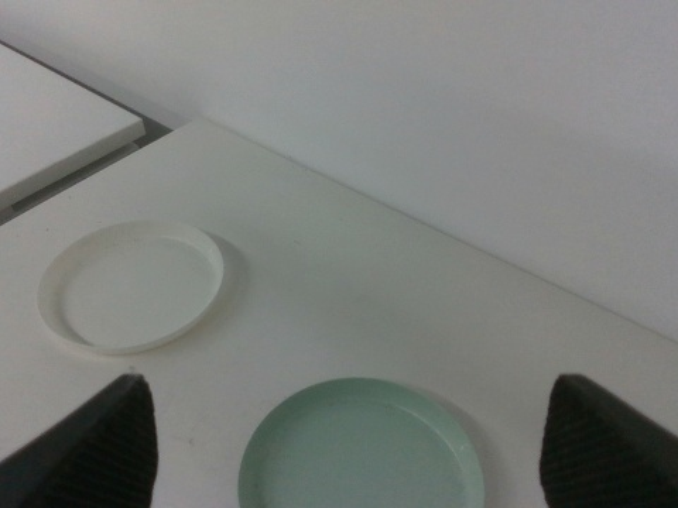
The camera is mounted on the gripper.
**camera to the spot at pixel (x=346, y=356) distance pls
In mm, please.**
~591 millimetres

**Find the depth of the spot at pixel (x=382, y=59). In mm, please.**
~638 millimetres

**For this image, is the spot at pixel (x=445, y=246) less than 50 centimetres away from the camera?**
no

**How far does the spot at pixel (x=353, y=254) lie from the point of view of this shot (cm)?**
~68.6 centimetres

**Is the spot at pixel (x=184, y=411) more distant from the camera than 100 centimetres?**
no

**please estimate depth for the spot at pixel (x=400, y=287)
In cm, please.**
~65.4 centimetres

